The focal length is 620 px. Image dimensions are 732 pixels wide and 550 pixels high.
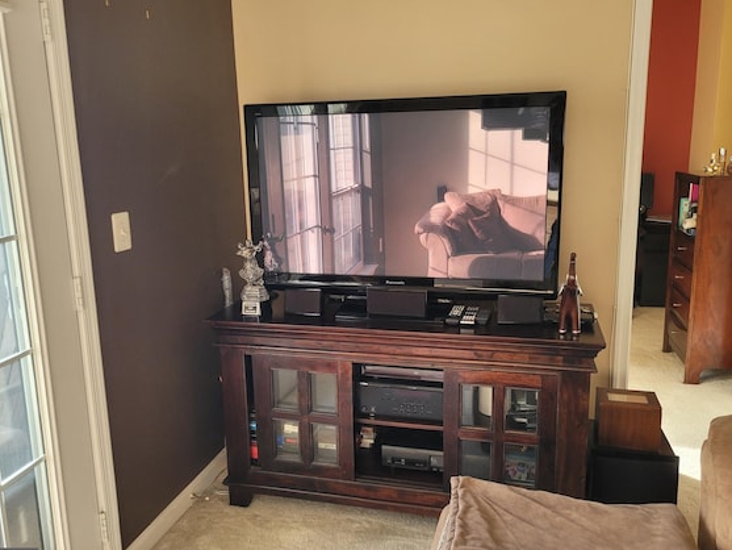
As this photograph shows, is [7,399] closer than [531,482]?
Yes

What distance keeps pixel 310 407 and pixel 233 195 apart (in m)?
1.03

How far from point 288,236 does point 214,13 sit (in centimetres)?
99

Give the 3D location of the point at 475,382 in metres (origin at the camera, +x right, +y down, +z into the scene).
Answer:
(0.39, 0.38, 2.24)

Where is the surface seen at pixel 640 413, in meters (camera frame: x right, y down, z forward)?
(0.98, 0.50, 2.25)

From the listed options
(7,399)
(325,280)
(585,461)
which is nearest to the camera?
(7,399)

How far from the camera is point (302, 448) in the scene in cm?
246

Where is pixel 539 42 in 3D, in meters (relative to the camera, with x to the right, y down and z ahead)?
(0.69, -0.92, 2.46)

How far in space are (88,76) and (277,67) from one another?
3.32 feet

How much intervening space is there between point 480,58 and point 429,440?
1542 millimetres

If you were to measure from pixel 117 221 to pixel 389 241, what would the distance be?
1.02m

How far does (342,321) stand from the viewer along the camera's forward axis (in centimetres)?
237

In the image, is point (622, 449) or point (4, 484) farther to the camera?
point (622, 449)

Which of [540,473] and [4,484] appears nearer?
[4,484]

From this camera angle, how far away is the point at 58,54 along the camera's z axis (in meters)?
1.76

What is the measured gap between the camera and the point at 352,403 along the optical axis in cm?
238

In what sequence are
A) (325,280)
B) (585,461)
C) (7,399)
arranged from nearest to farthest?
(7,399)
(585,461)
(325,280)

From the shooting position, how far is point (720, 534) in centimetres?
142

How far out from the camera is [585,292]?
2.62 m

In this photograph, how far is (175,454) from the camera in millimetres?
2456

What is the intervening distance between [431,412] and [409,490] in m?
0.30

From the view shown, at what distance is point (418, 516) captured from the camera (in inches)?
97.0

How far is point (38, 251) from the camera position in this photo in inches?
68.5
